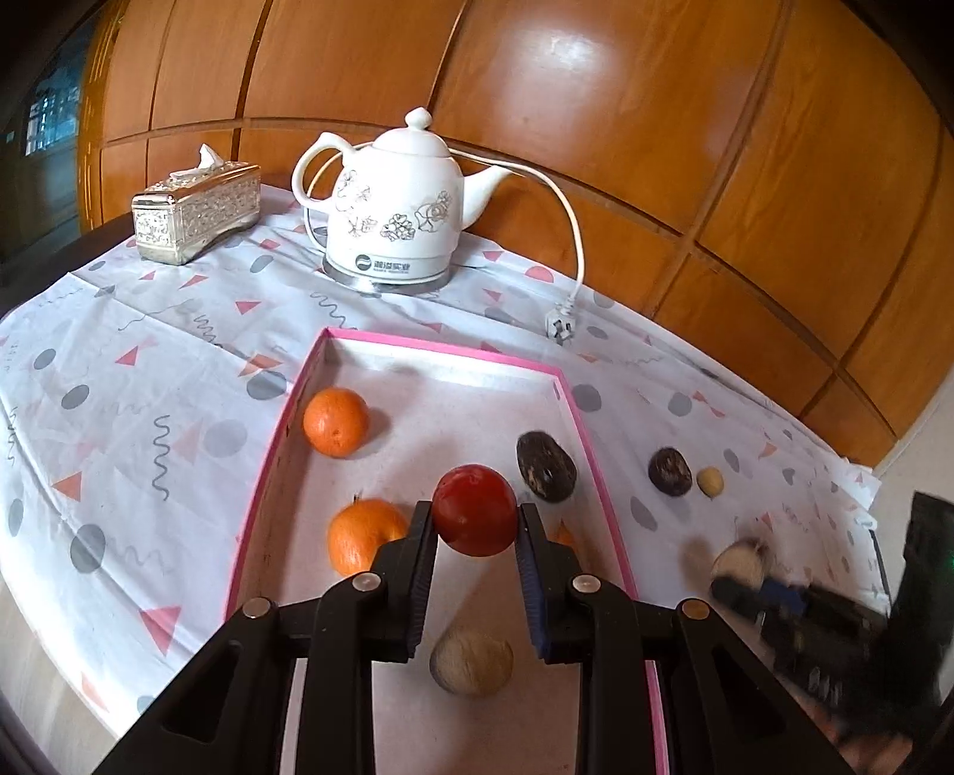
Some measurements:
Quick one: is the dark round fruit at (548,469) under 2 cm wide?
no
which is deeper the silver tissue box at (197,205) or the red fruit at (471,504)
silver tissue box
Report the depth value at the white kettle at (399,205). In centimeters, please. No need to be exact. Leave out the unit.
30
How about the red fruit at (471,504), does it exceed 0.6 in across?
yes
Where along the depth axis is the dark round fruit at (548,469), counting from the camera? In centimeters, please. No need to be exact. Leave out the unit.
21
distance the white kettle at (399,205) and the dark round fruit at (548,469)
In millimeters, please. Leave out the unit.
269
